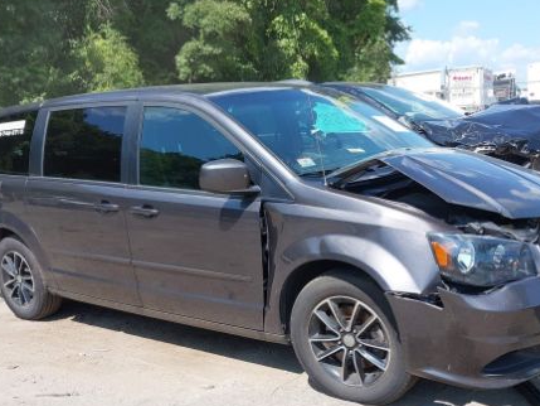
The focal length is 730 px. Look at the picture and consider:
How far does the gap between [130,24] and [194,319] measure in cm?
2393

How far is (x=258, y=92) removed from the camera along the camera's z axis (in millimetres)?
5098

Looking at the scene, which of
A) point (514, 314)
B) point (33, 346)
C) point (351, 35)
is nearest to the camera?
point (514, 314)

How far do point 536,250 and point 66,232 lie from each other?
342cm

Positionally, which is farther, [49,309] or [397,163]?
[49,309]

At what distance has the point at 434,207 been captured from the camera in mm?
4109

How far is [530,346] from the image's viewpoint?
3738mm

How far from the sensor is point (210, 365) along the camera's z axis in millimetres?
4969

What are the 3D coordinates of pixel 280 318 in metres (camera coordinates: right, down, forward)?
(0.06, 0.69, 4.39)

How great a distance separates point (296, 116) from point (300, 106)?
15 cm

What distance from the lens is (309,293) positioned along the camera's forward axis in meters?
4.20

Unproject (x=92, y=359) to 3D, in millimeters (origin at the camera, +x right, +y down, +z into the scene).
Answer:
(-1282, 1131, 5238)

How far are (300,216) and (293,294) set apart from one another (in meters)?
0.50

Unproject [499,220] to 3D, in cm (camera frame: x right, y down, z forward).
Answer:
(126, 9, 404)

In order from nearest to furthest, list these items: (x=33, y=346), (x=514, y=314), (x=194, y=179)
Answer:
(x=514, y=314), (x=194, y=179), (x=33, y=346)

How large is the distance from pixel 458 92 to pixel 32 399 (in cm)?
3498

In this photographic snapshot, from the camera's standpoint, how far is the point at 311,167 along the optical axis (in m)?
4.51

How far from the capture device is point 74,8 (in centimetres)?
2714

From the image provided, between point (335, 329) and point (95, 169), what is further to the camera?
point (95, 169)

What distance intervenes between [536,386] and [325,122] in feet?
7.01

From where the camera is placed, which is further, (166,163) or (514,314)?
(166,163)

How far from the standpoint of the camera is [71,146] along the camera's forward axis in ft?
18.5

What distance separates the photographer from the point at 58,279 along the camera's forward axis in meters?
5.81
